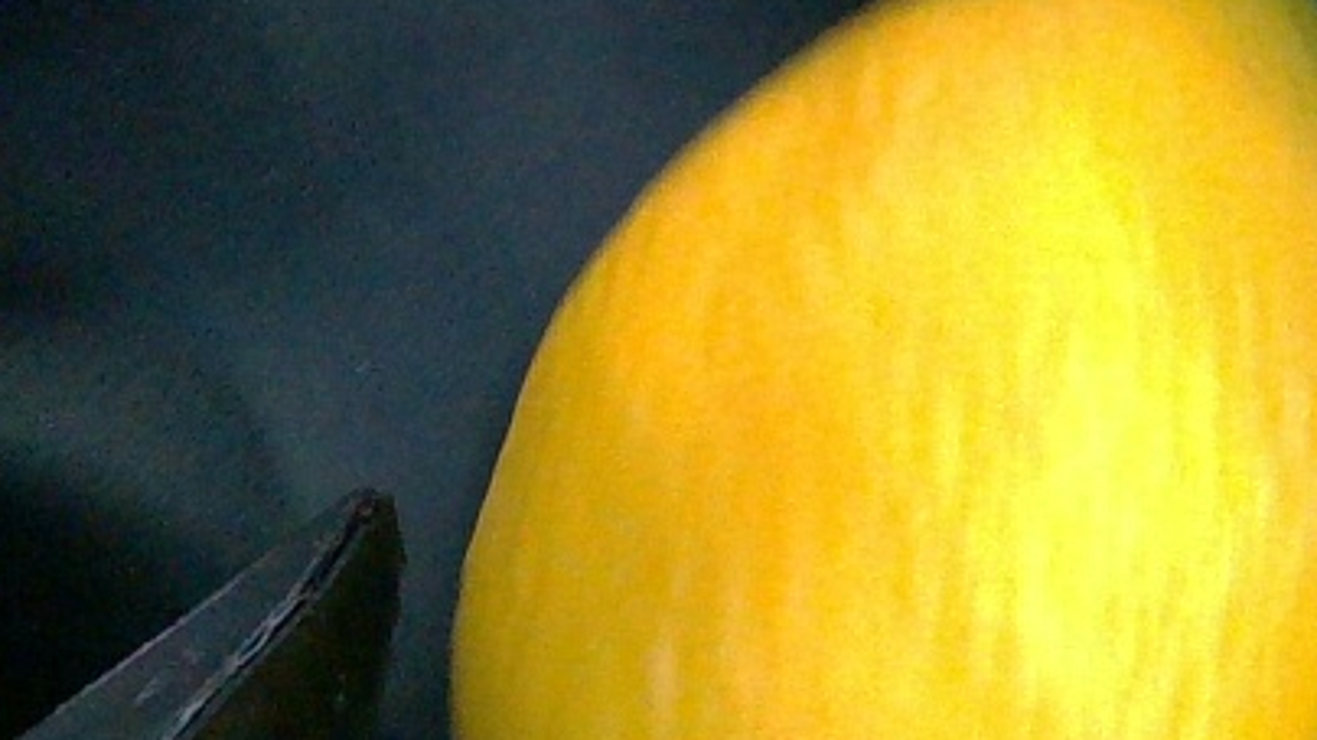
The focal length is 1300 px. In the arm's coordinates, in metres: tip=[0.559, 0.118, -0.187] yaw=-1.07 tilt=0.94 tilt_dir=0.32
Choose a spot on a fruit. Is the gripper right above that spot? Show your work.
Fruit: at (960, 503)
Spot straight below the gripper: (943, 541)
Gap right in the picture ≈ -0.008 m
Gap up in the picture ≈ -0.002 m
Picture right, in the arm's axes = (cos(yaw), sin(yaw)) = (cos(-1.07), sin(-1.07)) = (0.480, -0.877)
Picture up, in the arm's axes = (-sin(yaw), cos(yaw)) = (0.877, 0.480)
Move = gap right × picture right + gap up × picture up = -0.008 × (0.480, -0.877) + (-0.002) × (0.877, 0.480) = (-0.006, 0.006) m
Goal = tip + move = (0.559, 0.118) + (-0.006, 0.006) = (0.553, 0.124) m
Distance to move = √((-0.006)² + 0.006²) = 0.008 m
Lined up (within 0.02 m)? 0.008 < 0.02, so yes
